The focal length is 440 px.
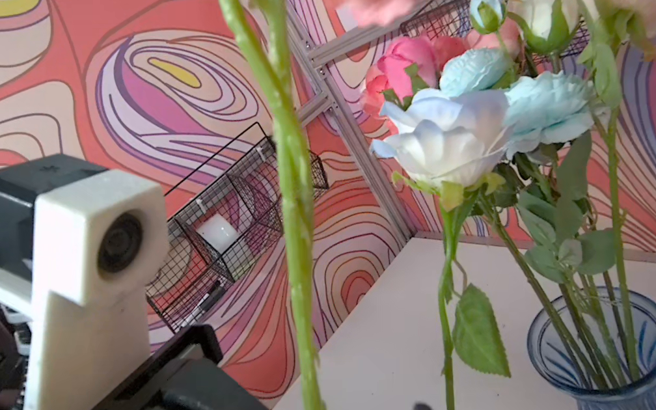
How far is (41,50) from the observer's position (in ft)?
2.272

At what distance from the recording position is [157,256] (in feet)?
0.481

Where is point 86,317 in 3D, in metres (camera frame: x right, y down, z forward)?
(-0.076, 0.033, 0.137)

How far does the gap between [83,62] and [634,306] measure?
81.6cm

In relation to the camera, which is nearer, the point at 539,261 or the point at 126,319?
the point at 126,319

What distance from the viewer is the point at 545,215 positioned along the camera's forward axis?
337 mm

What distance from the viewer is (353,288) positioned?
1.040 metres

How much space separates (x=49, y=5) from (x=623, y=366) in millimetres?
883

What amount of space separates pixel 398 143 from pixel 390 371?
0.609 meters

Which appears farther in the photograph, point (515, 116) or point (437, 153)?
point (515, 116)

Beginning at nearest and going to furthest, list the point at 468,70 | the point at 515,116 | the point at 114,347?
the point at 114,347 < the point at 515,116 < the point at 468,70

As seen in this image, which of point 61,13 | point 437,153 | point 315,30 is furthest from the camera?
point 315,30

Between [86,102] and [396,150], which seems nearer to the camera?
[396,150]

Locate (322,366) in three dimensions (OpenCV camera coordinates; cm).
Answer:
(-1.3, 29.4, 87.6)

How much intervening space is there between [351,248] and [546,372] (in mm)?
696

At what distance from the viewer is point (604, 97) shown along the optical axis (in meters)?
0.285

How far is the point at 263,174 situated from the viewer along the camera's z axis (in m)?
0.885

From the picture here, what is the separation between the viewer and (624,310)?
0.330 metres

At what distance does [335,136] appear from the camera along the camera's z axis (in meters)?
1.003

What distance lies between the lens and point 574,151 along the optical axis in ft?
1.014

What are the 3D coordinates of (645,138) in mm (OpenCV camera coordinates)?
(426, -86, 593)

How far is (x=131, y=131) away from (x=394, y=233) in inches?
25.41
